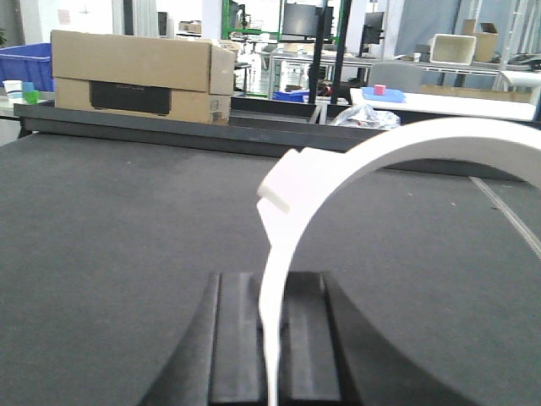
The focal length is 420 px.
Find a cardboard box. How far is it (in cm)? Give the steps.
Pixel: (173, 79)
Endpoints: (53, 69), (232, 84)
Apparent size = sqrt((232 - 53)^2 + (84 - 69)^2) = 180 px
Real size: about 50.2 cm
Depth = focal length * real size / apparent size = 420 * 50.2 / 180 = 117.1 cm
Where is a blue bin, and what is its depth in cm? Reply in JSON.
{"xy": [25, 63], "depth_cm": 178.6}
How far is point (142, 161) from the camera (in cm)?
107.7
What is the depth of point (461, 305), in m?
0.598
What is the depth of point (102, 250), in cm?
68.5
